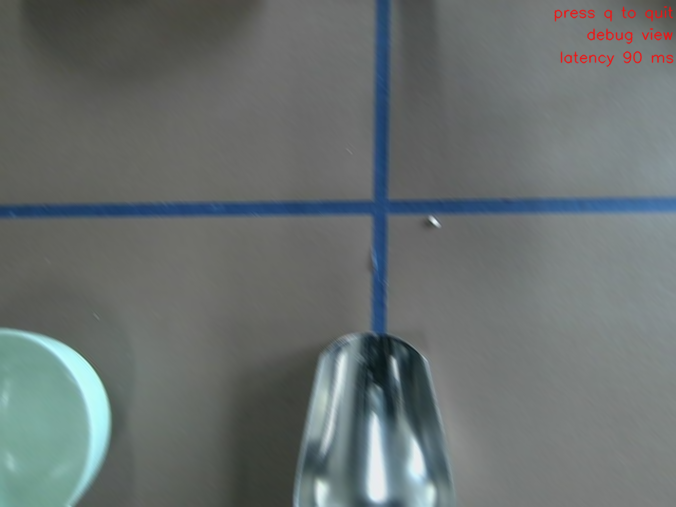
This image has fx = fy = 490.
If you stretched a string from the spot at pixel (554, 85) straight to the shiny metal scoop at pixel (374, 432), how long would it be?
The Euclidean distance from the spot at pixel (554, 85) to the shiny metal scoop at pixel (374, 432) measures 10.6 inches.
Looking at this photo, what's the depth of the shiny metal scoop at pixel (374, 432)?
The distance between the lens and the shiny metal scoop at pixel (374, 432) is 12.6 inches.
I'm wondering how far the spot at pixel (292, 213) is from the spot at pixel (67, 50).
Straight-line distance, the spot at pixel (67, 50) to the spot at pixel (292, 213): 8.9 inches.
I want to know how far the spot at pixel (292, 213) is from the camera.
The z-distance from the camera to the spot at pixel (292, 213) is 14.0 inches.
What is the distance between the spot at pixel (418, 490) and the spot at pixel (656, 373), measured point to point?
The actual distance between the spot at pixel (418, 490) and the spot at pixel (656, 373) is close to 6.9 inches.
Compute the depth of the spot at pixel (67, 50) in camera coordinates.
From the viewpoint of this photo, the spot at pixel (67, 50) is 15.1 inches away.
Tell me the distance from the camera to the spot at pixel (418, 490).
The camera is separated from the spot at pixel (418, 490) by 12.1 inches.
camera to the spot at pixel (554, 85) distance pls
The range from the camera to the spot at pixel (554, 85) is 13.4 inches.
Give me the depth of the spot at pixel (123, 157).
In camera coordinates, the spot at pixel (123, 157) has a depth of 14.7 inches.
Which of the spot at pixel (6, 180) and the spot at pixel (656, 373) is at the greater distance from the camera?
When the spot at pixel (6, 180) and the spot at pixel (656, 373) are compared by camera distance, the farther is the spot at pixel (6, 180).
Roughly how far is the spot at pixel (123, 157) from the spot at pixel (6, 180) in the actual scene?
The distance from the spot at pixel (123, 157) to the spot at pixel (6, 180) is 3.9 inches.
